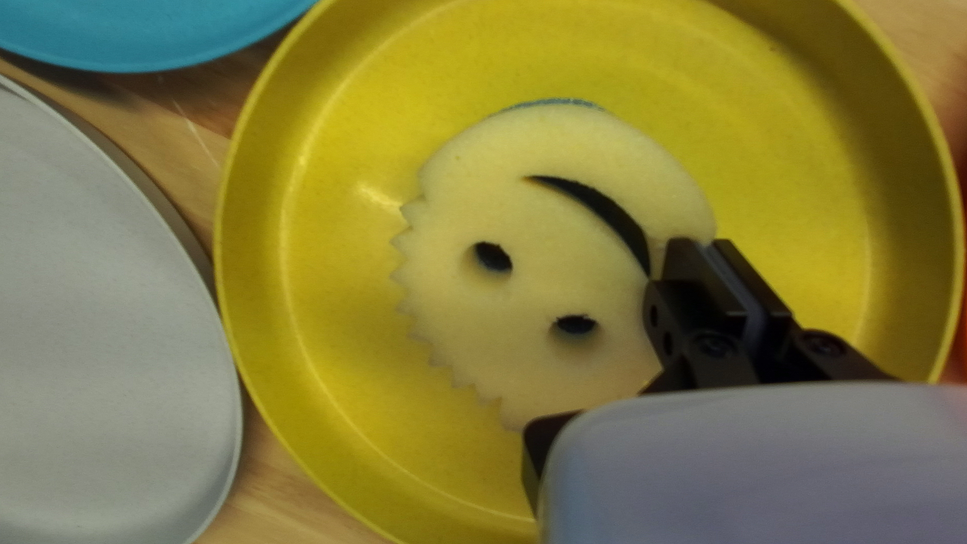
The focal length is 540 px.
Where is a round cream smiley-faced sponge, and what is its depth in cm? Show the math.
Pixel: (544, 292)
Edge pixels: (453, 379), (647, 136)
Size in pixels = √((647 − 453)² + (379 − 136)²) = 311 px
Actual size ≈ 10.1 cm
Distance from the camera = focal length × actual size ÷ size in pixels = 540 × 10.1 ÷ 311 = 17.5 cm
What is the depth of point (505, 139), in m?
0.145
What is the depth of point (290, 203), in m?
0.206
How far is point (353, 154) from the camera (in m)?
0.197
